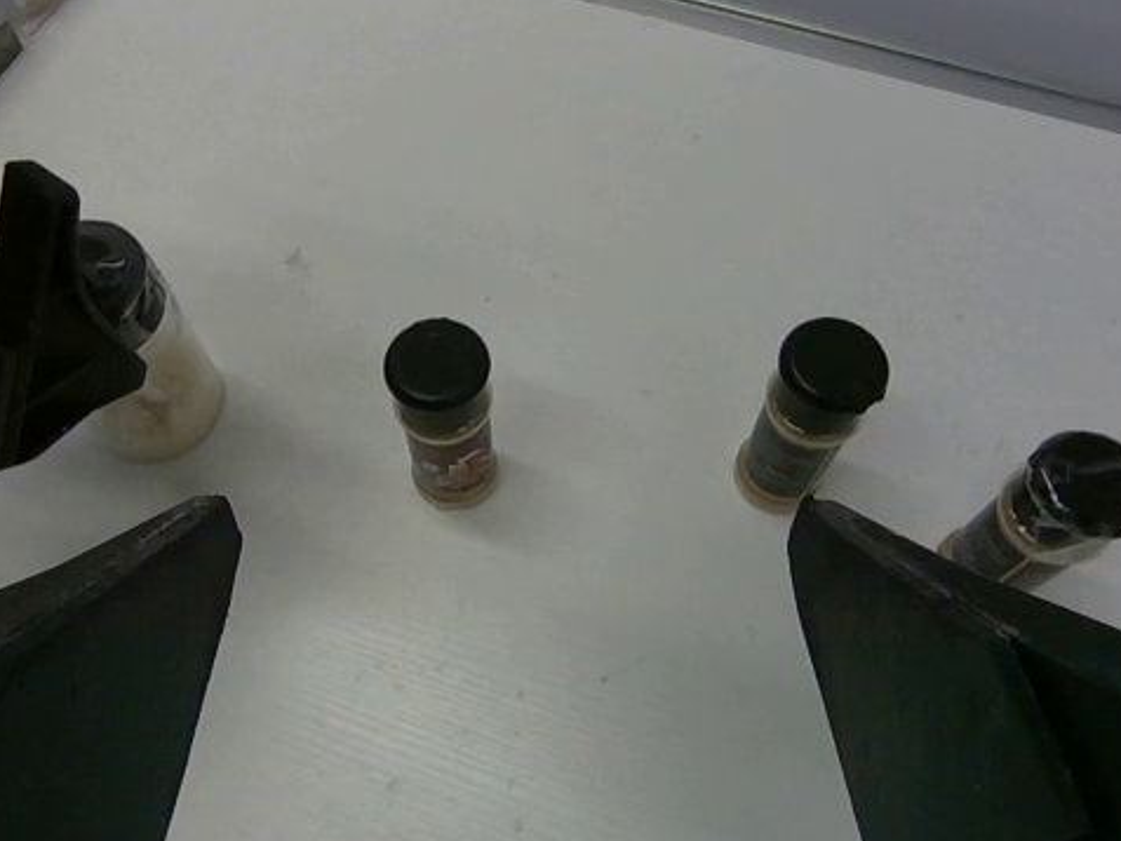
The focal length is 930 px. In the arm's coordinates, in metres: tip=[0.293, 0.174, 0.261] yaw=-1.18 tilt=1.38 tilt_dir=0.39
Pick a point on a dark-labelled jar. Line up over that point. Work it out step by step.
Dark-labelled jar: pixel (811, 412)
Where the gripper would land: (528, 762)
Error right in the picture ≈ 0.109 m
Error up in the picture ≈ 0.109 m
Picture right, in the arm's axes = (cos(yaw), sin(yaw)) = (cos(-1.18), sin(-1.18)) = (0.381, -0.925)
Picture up, in the arm's axes = (-sin(yaw), cos(yaw)) = (0.925, 0.381)
Move = error right × picture right + error up × picture up = 0.109 × (0.381, -0.925) + 0.109 × (0.925, 0.381) = (0.142, -0.059) m
New position = tip + move = (0.293, 0.174) + (0.142, -0.059) = (0.435, 0.115) m
Length of the move = √(0.142² + (-0.059)²) = 0.154 m
Lined up already (within 0.02 m)? 0.154 ≥ 0.02, so no
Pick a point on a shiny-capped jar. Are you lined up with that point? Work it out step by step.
Shiny-capped jar: pixel (1051, 508)
Where the gripper would land: (528, 762)
Error right in the picture ≈ 0.183 m
Error up in the picture ≈ 0.066 m
Picture right, in the arm's axes = (cos(yaw), sin(yaw)) = (cos(-1.18), sin(-1.18)) = (0.381, -0.925)
Picture up, in the arm's axes = (-sin(yaw), cos(yaw)) = (0.925, 0.381)
Move = error right × picture right + error up × picture up = 0.183 × (0.381, -0.925) + 0.066 × (0.925, 0.381) = (0.131, -0.144) m
New position = tip + move = (0.293, 0.174) + (0.131, -0.144) = (0.424, 0.030) m
Length of the move = √(0.131² + (-0.144)²) = 0.195 m
Lined up (within 0.02 m)? 0.195 ≥ 0.02, so no
